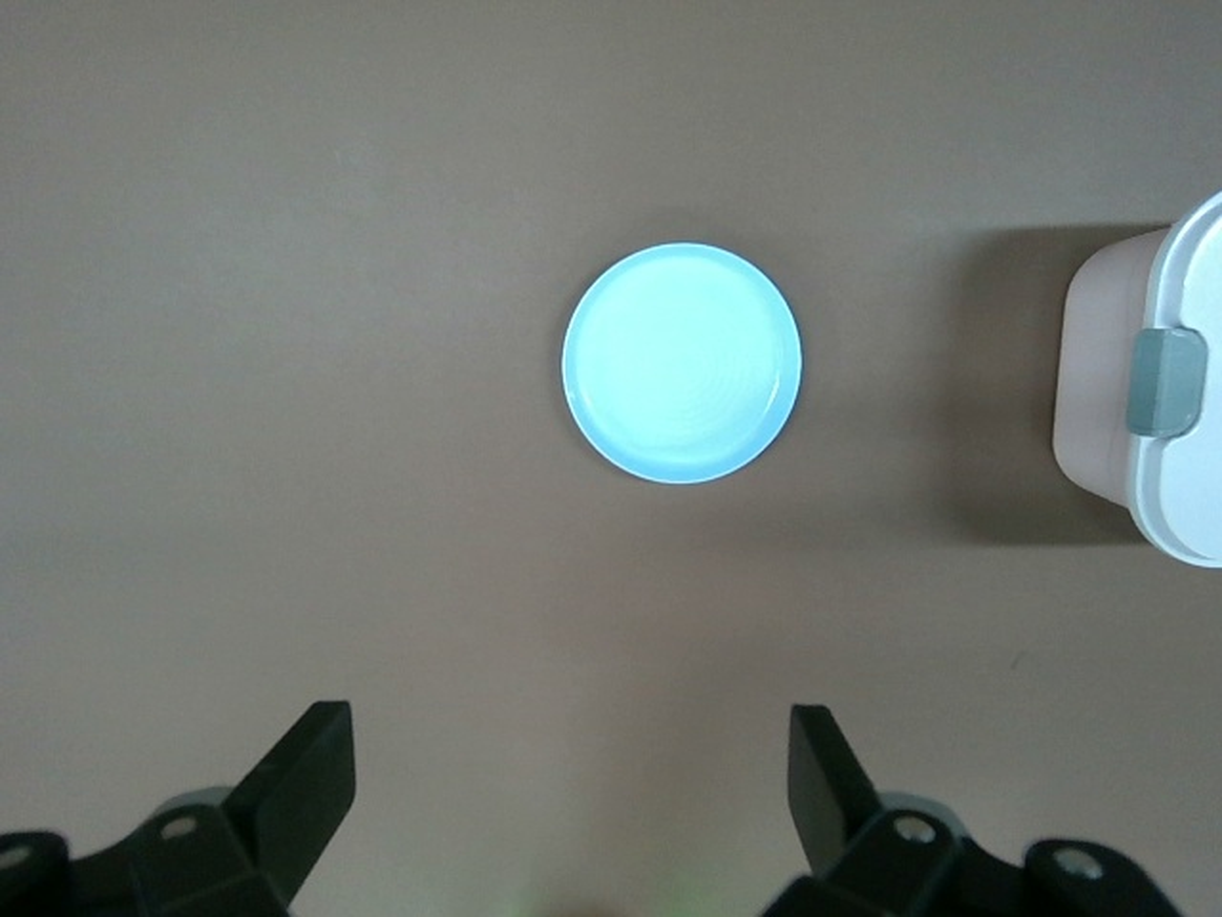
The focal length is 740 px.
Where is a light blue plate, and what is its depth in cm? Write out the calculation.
Location: (684, 363)
Edges: (681, 243), (681, 484)
Size in pixels = 484 - 243 = 241 px
Real size ≈ 18.6 cm
Distance from the camera = focal length × real size / size in pixels = 740 × 18.6 / 241 = 57.1 cm
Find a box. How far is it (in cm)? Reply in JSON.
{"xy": [1154, 404], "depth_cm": 44.3}
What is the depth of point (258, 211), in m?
0.569
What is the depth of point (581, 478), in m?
0.608
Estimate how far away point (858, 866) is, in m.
0.097
